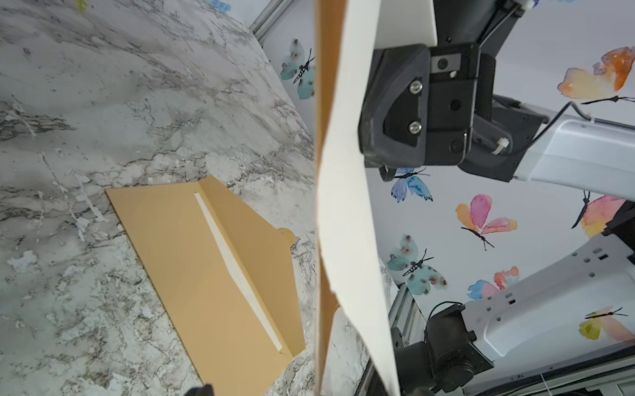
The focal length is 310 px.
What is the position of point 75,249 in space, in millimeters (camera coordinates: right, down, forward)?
(-179, 36, 223)

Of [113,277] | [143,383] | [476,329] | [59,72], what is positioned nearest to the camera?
[143,383]

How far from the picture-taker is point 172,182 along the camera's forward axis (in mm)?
336

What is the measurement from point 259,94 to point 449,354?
1.821 feet

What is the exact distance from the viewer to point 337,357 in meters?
0.41

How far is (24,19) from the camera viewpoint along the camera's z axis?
0.957 ft

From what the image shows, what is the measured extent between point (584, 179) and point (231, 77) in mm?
531

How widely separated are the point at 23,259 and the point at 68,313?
4.3 cm

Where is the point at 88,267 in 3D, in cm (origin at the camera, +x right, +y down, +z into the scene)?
(-17.0, 4.9, 22.4)

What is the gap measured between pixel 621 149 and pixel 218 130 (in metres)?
0.44

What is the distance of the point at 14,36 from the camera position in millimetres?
275

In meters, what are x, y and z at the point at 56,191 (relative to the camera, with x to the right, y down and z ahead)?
(-0.200, -0.004, 0.234)

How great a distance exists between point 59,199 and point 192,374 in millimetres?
165

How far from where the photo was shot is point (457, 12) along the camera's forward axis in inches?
8.92

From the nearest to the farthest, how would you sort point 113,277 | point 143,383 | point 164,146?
point 143,383, point 113,277, point 164,146

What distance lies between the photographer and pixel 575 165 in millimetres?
265

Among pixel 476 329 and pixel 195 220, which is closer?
pixel 195 220

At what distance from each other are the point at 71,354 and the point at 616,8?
90.2 centimetres

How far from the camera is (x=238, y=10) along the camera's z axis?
0.77 m

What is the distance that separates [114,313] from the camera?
22.2 centimetres

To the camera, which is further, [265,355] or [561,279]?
[561,279]

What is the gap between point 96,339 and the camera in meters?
0.20

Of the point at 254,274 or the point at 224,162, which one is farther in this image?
the point at 224,162
